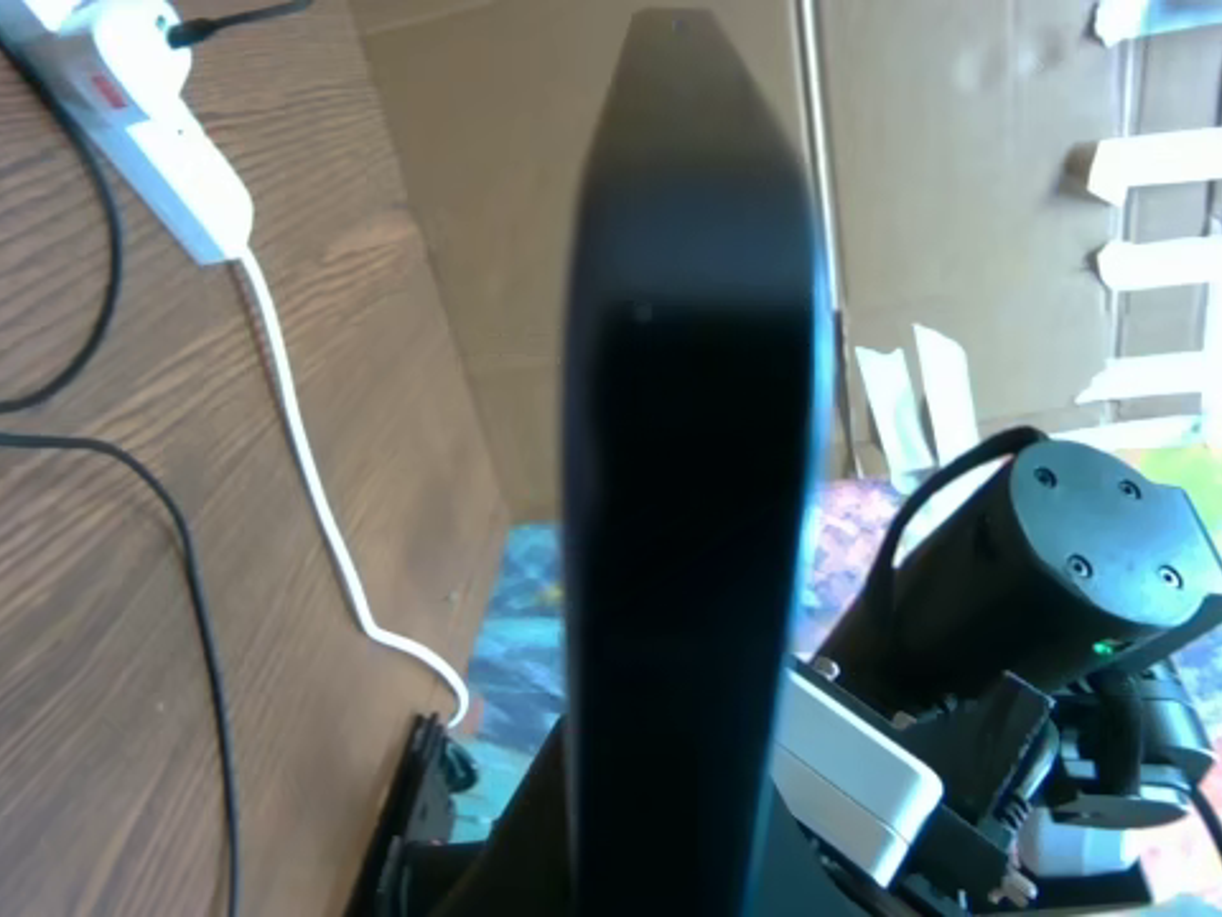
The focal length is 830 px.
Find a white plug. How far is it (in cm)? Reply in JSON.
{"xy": [105, 59], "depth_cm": 38.1}
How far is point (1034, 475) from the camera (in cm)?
22.2
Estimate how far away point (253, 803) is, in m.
0.480
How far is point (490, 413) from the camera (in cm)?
99.8
